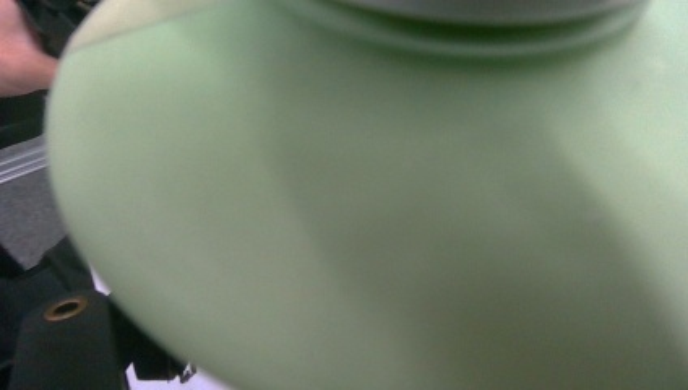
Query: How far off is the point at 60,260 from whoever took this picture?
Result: Close to 311 millimeters.
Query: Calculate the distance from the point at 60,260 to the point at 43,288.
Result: Just about 25 millimeters.
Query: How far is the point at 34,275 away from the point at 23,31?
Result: My estimate is 205 millimeters.
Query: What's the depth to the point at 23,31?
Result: Roughly 223 millimeters.
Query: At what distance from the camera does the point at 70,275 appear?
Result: Approximately 303 millimeters.
